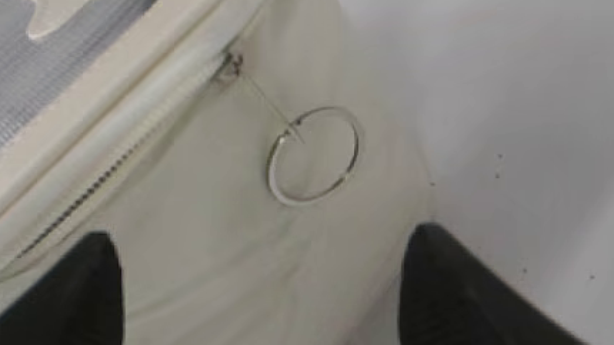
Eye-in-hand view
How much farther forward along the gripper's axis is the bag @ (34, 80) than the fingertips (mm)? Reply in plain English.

The fingertips would draw even with the bag @ (34, 80) after a forward move of 69 mm.

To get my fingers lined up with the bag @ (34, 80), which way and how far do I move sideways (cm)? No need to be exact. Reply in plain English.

Taken left-right from the claw, the bag @ (34, 80) is located 6 cm to the left.

